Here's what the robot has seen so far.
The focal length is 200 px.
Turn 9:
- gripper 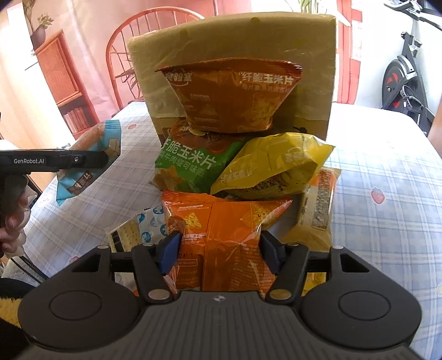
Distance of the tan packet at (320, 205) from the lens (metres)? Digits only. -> 0.211
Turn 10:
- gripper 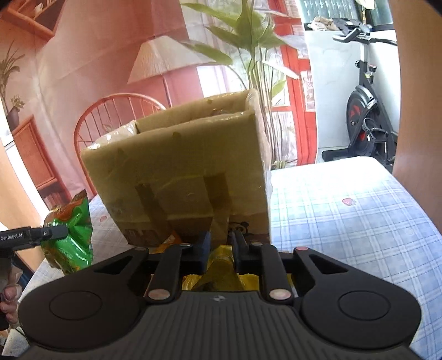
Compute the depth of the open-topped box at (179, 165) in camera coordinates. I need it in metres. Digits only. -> 0.254
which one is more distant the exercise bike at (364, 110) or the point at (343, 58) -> point at (343, 58)
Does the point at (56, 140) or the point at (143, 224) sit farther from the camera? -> point at (56, 140)
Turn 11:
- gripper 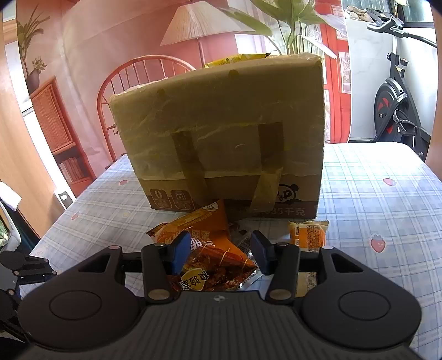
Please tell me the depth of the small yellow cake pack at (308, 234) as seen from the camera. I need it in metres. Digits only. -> 0.224
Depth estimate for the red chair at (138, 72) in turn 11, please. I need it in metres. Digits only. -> 0.539
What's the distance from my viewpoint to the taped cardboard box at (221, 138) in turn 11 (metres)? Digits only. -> 0.238
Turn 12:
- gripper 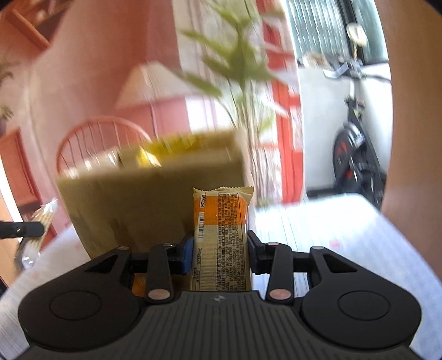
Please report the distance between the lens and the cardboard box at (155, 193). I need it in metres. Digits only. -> 0.221
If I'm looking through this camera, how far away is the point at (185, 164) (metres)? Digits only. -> 0.205
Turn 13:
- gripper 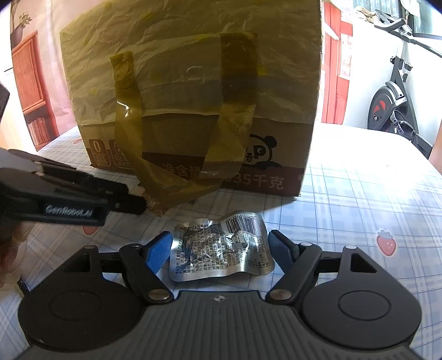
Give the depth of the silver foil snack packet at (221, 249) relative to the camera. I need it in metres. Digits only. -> 0.123
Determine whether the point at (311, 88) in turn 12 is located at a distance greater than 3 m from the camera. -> No
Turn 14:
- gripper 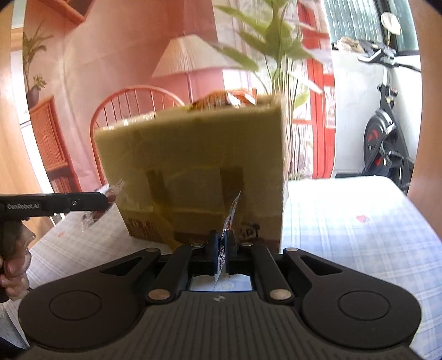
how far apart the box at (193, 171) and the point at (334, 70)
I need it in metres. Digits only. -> 0.623
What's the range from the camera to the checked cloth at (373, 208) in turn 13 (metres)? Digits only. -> 0.174
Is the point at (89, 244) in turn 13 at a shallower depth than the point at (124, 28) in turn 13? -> No
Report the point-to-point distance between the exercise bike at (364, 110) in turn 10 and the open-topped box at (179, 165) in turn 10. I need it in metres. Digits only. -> 1.212
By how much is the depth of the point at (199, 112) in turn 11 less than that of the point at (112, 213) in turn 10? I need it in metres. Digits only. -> 0.116
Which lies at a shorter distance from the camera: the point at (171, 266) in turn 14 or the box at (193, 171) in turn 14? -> point at (171, 266) in turn 14
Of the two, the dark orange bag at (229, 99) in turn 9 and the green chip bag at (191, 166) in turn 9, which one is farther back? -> green chip bag
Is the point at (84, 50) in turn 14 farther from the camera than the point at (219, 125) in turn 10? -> Yes
